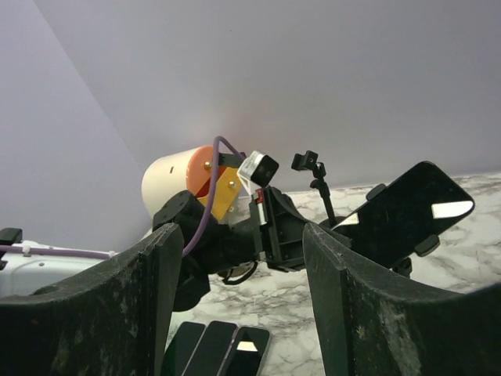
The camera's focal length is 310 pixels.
Operator: Is the dark phone at (423, 203) further left than the gripper is?
Robot: No.
Operator: Looking down the gripper's axis, how far ahead of the tips is the dark phone at (423, 203)?
Robot: 107 millimetres.
